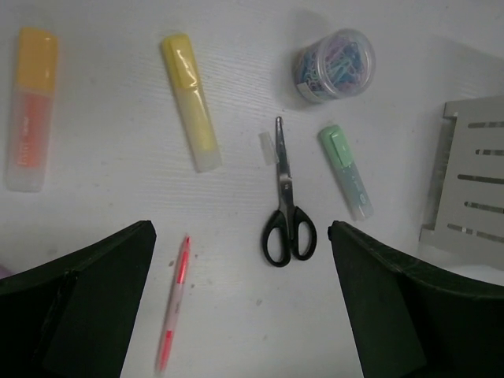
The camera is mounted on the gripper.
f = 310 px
* **left/right shift for the orange highlighter near (37, 51):** 0.148 metres to the left
* **the green highlighter near (331, 137) L/R of the gripper:** Right
* **measured depth of the thin orange-red pen:** 0.296 metres
* **forward reach from the gripper tips to the orange highlighter near (37, 51):** 0.134 metres
* **fingertips to the scissors:** 0.185 metres
* **the yellow highlighter near (176, 46) lateral offset from jaws:** 0.058 metres to the left
* **the green highlighter near (331, 137) along-axis offset from the gripper tips:** 0.165 metres
